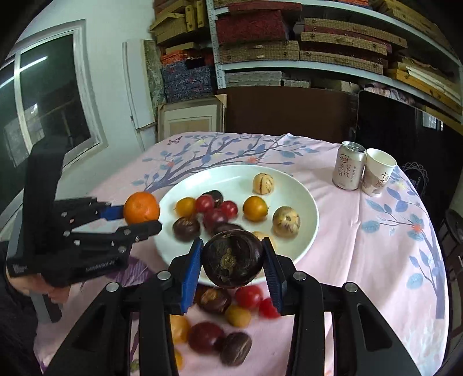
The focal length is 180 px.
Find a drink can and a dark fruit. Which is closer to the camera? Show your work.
Drink can: at (351, 157), depth ≈ 28.0 cm
Dark fruit: at (232, 257), depth ≈ 10.2 cm
Depths: 10.2 < 28.0
Answer: dark fruit
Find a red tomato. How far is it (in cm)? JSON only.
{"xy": [248, 296], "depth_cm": 15.9}
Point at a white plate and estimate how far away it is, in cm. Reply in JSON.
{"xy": [233, 179], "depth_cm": 36.4}
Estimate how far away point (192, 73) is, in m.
1.163
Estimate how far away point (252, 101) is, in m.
1.045
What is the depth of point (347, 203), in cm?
28.9
